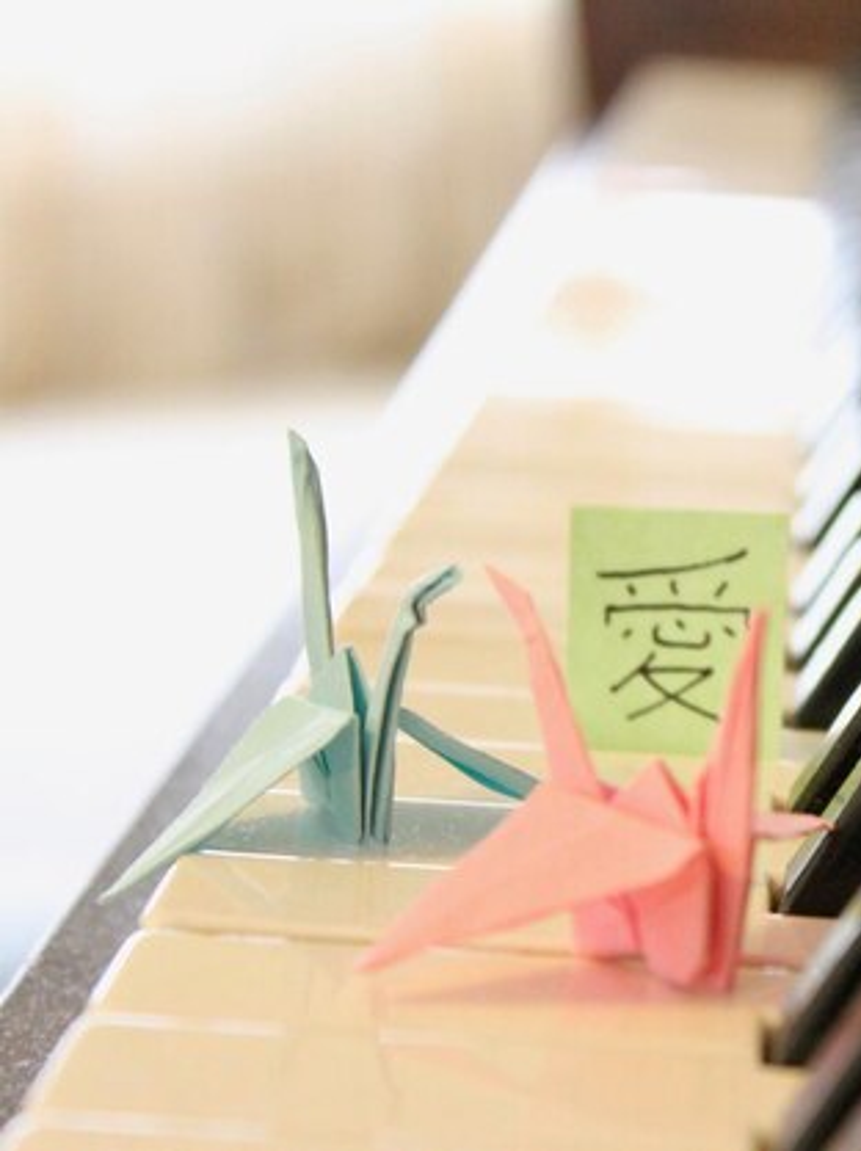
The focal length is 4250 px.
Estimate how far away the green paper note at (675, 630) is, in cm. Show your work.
Edges: (675, 509), (675, 757)
Actual span ≈ 2.4 cm
Span in the image = 757 - 509 = 248 px
Distance from the camera = focal length × actual span / span in the image = 4250 × 2.4 / 248 = 41.1 cm
